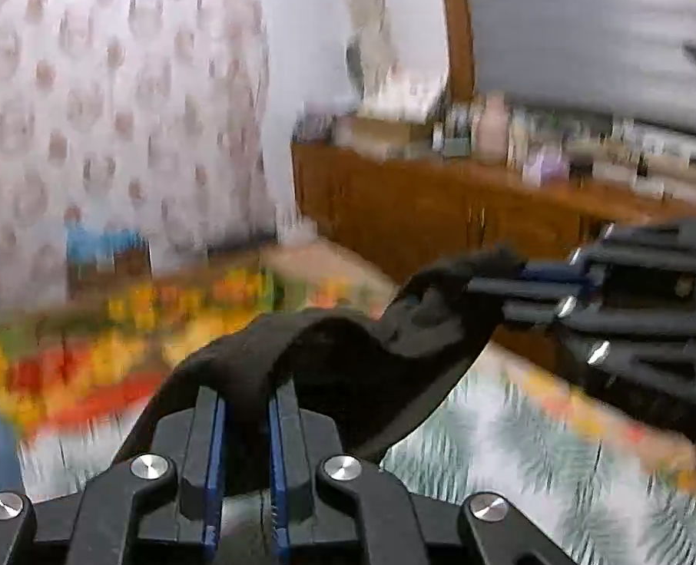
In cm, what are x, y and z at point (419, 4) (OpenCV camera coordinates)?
(36.2, -117.8, 180.0)

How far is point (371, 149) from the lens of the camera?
6.153ft

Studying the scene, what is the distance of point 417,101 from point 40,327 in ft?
5.133

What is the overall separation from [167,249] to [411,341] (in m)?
1.969

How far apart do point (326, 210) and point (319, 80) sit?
64.4 cm

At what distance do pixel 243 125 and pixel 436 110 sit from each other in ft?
2.767

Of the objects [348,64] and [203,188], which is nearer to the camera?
[203,188]

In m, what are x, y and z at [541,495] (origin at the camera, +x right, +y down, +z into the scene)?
(0.177, 0.182, 0.363)

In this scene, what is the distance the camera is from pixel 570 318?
0.154 m

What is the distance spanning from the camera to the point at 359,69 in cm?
208.0

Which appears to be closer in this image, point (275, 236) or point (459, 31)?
point (459, 31)

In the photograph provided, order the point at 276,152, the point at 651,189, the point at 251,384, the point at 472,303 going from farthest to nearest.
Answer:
the point at 276,152 → the point at 651,189 → the point at 472,303 → the point at 251,384

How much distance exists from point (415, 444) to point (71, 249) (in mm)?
1727

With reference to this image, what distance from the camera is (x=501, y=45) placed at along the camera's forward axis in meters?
1.670

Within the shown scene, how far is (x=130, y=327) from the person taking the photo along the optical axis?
43.13 inches

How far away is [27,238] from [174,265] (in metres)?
0.660

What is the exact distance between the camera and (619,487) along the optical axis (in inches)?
13.95

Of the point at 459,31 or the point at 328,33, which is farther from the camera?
the point at 328,33

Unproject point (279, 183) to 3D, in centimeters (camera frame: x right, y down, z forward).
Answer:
(-31.8, -46.9, 219.7)

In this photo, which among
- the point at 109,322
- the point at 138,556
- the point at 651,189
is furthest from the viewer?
the point at 651,189

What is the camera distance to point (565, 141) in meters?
1.548

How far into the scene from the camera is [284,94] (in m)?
2.072

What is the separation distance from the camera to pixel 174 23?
1662 mm
